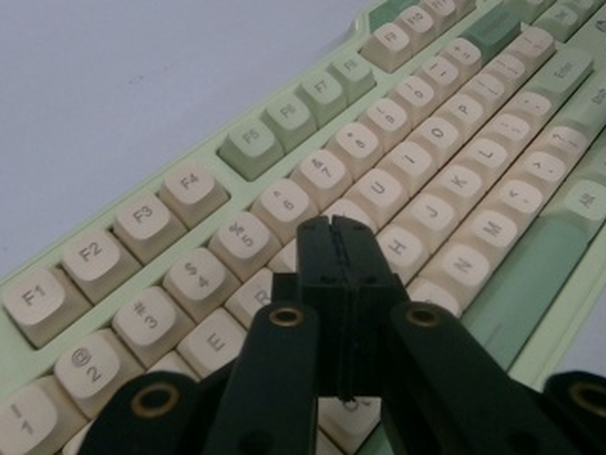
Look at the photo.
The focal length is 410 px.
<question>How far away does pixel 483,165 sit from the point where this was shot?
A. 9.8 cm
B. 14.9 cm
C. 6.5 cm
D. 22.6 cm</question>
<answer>B</answer>
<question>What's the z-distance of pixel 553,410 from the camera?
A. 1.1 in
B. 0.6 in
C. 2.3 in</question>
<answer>C</answer>
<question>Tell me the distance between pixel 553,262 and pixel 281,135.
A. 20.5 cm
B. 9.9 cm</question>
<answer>B</answer>
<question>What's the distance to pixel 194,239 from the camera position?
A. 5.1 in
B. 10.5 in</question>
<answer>A</answer>
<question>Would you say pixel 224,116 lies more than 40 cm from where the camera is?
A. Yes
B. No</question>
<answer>B</answer>
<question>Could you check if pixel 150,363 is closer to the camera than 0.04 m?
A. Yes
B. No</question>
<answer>B</answer>
